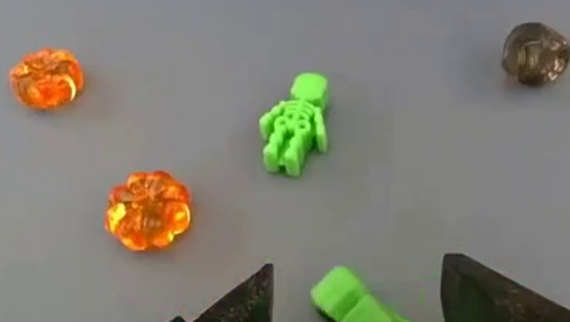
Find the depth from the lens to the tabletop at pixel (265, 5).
20.7 centimetres.
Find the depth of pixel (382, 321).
10.5 centimetres.
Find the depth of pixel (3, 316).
12.9 centimetres.
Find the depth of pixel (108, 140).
16.7 centimetres.
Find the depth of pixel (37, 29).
21.0 centimetres.
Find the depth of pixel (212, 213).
14.4 centimetres.
